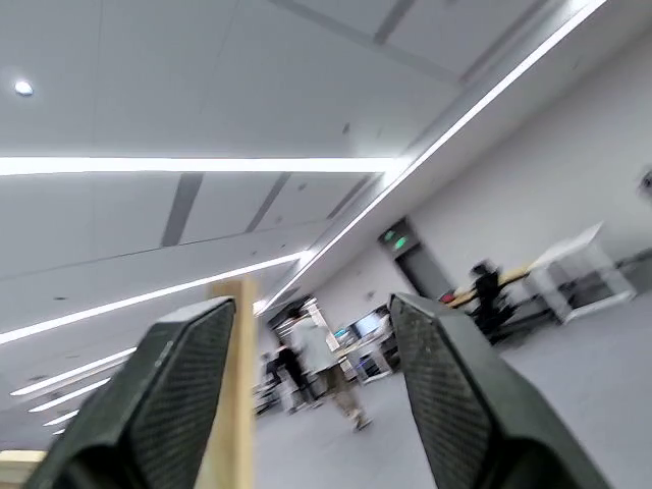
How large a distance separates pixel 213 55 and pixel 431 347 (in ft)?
6.660

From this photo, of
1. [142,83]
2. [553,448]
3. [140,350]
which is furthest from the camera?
[142,83]

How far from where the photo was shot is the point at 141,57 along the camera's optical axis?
58.51 inches

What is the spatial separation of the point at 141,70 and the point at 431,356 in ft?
6.586

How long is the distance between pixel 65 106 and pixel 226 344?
2.056 metres

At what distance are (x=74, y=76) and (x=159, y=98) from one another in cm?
38.2

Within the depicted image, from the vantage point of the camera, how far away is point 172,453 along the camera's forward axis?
0.065 metres

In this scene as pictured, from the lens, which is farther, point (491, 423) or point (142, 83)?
point (142, 83)

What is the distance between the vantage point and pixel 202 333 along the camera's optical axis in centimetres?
7.8

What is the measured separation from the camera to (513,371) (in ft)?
0.202

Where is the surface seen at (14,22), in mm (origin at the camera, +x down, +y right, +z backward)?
(-952, -1185, -1129)

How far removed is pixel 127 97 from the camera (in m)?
1.619

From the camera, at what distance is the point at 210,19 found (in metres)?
1.482

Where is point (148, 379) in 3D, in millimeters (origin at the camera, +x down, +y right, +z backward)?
(22, -34, -61)

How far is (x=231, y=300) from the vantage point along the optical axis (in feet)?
0.326

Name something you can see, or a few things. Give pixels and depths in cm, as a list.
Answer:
- leg [239, 408]: 13.2 cm

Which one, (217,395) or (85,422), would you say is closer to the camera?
(85,422)

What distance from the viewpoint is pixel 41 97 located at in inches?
56.01
